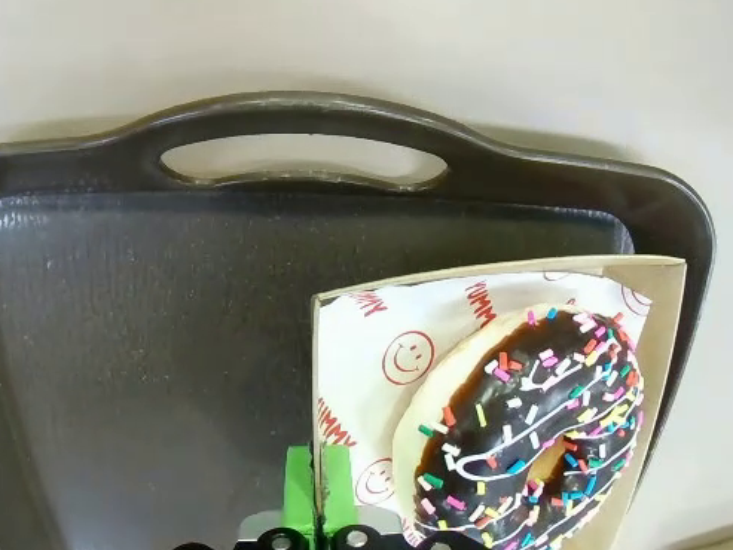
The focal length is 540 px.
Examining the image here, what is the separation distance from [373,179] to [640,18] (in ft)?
0.396

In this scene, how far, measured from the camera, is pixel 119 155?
0.490 ft

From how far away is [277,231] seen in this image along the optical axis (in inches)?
7.02

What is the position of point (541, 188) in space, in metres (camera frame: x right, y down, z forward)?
(0.059, -0.030, 0.175)

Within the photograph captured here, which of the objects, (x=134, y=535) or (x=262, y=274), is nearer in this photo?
(x=262, y=274)

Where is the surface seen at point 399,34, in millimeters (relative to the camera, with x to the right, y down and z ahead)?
(11, -78, 165)

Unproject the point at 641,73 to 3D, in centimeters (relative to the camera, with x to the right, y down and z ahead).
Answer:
(10.4, -7.7, 17.7)

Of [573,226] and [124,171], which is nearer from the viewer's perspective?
[124,171]

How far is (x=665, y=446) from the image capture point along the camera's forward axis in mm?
239

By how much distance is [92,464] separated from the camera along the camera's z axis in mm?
200

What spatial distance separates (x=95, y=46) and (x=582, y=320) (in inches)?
7.01

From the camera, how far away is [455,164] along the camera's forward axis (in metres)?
0.164

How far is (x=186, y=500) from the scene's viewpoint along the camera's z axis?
21.0cm

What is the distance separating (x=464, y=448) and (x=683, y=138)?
0.150 meters

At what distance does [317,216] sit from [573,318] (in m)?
0.088

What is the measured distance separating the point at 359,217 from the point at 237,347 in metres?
0.064

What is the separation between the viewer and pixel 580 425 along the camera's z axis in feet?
0.523

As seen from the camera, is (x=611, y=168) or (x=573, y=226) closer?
(x=611, y=168)

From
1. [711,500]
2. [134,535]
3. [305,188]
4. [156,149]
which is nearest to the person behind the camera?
[156,149]

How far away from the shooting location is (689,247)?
17.6 centimetres

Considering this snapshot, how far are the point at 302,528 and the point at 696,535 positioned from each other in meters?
0.306

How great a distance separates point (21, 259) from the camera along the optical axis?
169 millimetres

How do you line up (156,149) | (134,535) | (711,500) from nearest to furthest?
(156,149)
(134,535)
(711,500)
